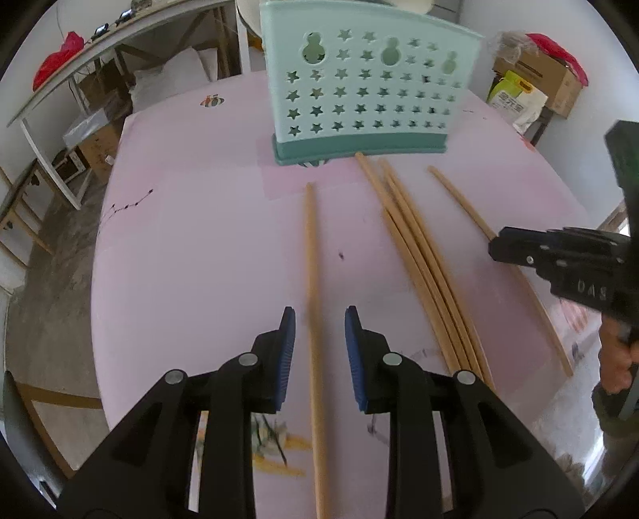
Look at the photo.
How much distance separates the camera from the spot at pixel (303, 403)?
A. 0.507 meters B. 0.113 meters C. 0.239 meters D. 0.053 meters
B. 0.113 meters
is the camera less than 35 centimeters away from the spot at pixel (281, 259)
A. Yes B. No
A. Yes
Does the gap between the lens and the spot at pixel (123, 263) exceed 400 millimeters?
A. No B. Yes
A. No
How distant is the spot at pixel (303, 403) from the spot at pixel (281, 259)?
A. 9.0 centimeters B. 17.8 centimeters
A. 9.0 centimeters
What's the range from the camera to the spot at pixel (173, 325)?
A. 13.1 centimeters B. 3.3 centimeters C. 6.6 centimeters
A. 13.1 centimeters
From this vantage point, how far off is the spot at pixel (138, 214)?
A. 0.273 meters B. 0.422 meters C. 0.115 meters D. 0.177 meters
D. 0.177 meters
